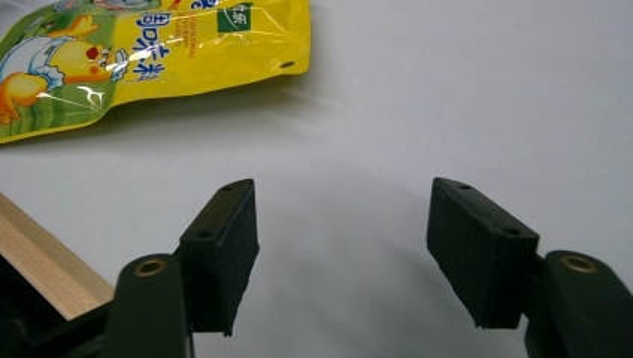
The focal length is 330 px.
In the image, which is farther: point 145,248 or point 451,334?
point 145,248

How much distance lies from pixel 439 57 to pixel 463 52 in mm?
14

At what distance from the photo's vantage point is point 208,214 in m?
0.077

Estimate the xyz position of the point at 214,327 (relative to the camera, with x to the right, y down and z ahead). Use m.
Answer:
(-0.022, 0.032, 0.069)

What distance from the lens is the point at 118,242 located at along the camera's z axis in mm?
138

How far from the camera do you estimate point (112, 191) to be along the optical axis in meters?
0.154

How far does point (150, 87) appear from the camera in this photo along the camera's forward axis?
171 mm

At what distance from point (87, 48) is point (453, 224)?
8.20 inches

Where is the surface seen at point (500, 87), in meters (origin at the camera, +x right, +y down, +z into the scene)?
(0.096, -0.048, 0.168)

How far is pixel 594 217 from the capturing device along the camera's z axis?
0.406 ft

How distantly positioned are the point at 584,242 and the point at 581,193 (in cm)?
2.3

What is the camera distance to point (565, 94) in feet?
0.526

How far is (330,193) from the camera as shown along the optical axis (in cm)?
14.1

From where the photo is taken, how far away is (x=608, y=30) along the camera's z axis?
185mm

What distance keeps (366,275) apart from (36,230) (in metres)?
0.147

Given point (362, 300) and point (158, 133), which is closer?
point (362, 300)

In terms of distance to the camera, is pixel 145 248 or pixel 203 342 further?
pixel 145 248

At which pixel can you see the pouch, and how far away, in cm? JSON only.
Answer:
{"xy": [148, 51], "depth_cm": 17.8}
